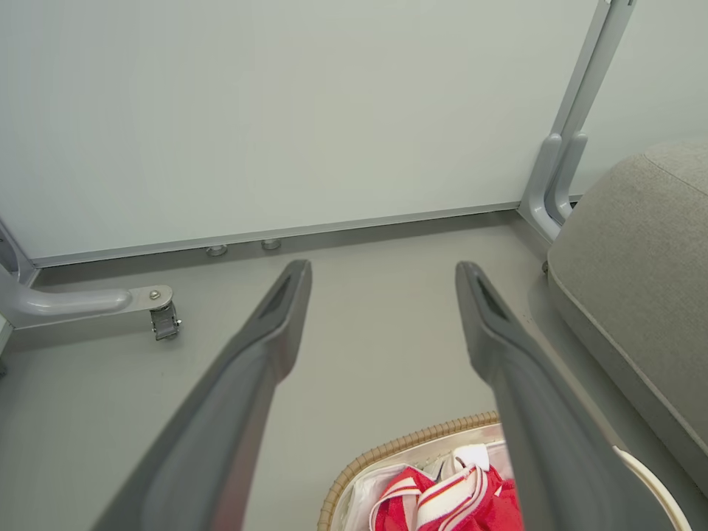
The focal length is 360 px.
Query: Could you estimate how far the clothing @ x=446, y=501 is from the camera? In centimetres, please.
Result: 31.5
Query: Is it the case that the spot at pixel x=430, y=347 is closer to the camera than the spot at pixel x=402, y=225?
Result: yep
Query: How far from the camera would you say the spot at pixel x=1, y=287 is? In centimetres, please.
Result: 51.4
Query: Which one's further back, the spot at pixel x=608, y=352 or the spot at pixel x=672, y=195?
Result: spot at pixel x=608, y=352
